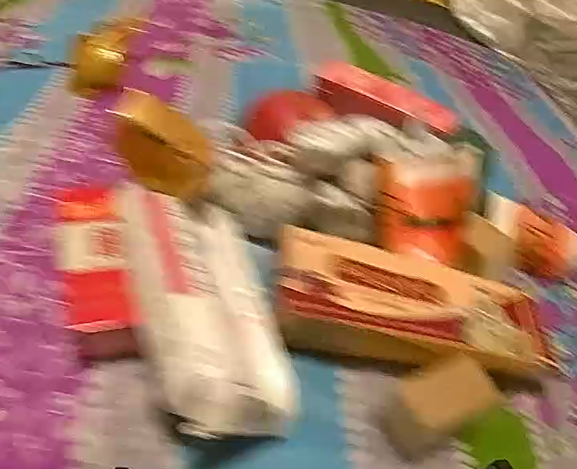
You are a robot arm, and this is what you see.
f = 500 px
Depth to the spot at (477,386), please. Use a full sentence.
The camera depth at the spot at (477,386) is 210 millimetres.
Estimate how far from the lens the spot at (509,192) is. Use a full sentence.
The picture puts the spot at (509,192) at a depth of 426 millimetres.
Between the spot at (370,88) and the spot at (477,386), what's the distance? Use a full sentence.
The spot at (370,88) and the spot at (477,386) sit about 311 millimetres from each other.
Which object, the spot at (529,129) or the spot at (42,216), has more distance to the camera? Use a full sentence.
Of the spot at (529,129) and the spot at (42,216), the one sitting further away is the spot at (529,129).
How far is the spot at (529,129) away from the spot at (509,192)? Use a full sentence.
A string stretched from the spot at (529,129) to the spot at (509,192) would measure 229 millimetres.
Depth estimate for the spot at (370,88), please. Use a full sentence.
The camera depth at the spot at (370,88) is 441 millimetres.
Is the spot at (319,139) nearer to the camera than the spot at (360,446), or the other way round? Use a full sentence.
Of the two, the spot at (360,446) and the spot at (319,139), the one nearest the camera is the spot at (360,446).
